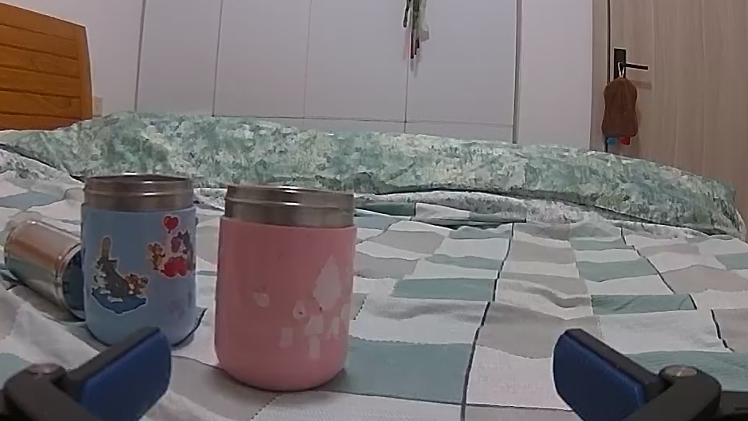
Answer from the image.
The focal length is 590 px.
**Pick the nearer of the folded quilt near column 363, row 150 and the blue cup near column 140, row 261.**
the blue cup

**Please check if the pink cup near column 284, row 288's width goes beyond 0.17 meters. True or false?**
false

**Tell me how long the pink cup near column 284, row 288 is, end to end. (Unit: metres)**
0.114 meters

**In this picture, how far from the camera is the pink cup near column 284, row 288 in metres?**
0.311 meters

